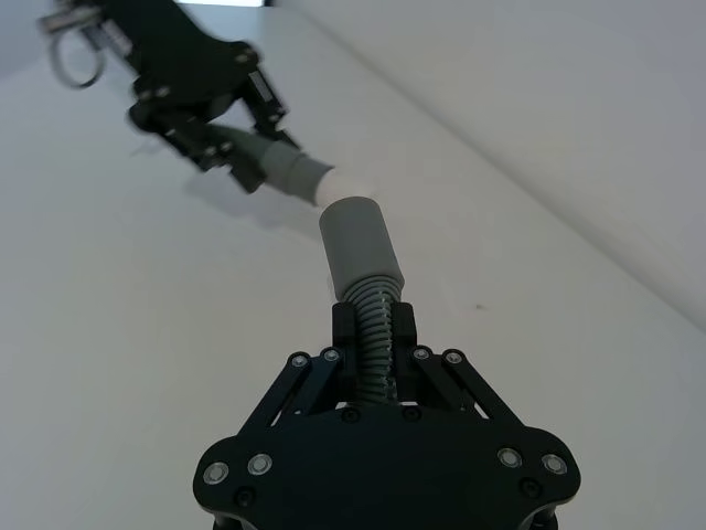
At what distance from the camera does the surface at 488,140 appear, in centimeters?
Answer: 45.8 cm
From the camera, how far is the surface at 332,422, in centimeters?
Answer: 11.1 cm
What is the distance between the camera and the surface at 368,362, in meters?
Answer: 0.156 m
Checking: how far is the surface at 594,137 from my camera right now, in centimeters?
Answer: 37.6 cm
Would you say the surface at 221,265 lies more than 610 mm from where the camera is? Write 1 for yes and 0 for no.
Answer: 0
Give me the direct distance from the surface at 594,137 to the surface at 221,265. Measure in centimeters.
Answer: 33.0 cm
